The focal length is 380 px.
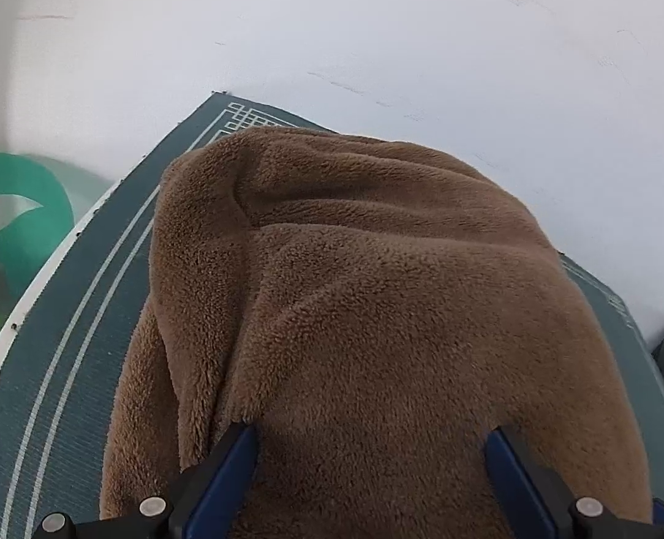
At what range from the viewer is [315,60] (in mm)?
442

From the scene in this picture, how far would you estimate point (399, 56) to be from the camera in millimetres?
434

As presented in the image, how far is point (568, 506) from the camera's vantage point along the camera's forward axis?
6.0 centimetres

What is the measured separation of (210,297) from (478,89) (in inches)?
19.07

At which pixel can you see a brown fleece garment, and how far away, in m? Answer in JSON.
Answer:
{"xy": [378, 342], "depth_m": 0.117}

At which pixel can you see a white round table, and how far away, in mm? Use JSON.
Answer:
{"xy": [438, 36], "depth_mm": 411}

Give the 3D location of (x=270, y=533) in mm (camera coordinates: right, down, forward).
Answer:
(-20, 73, 87)

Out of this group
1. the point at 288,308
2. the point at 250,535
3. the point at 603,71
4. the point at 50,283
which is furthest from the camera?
the point at 603,71

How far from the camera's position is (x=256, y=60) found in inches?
17.31

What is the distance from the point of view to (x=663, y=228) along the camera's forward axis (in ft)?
1.86

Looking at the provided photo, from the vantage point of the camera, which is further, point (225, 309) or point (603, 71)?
point (603, 71)

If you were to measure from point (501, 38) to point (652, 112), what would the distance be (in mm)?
306

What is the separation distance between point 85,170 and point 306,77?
0.39 meters

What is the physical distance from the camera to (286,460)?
0.328 ft

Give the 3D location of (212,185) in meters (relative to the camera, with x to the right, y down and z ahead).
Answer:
(-0.049, -0.035, 0.148)

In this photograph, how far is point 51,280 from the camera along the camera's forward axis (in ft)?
0.59

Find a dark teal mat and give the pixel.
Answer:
(47, 378)

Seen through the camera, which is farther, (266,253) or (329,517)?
(266,253)

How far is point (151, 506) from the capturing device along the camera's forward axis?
0.07 meters

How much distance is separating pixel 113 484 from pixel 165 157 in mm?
274
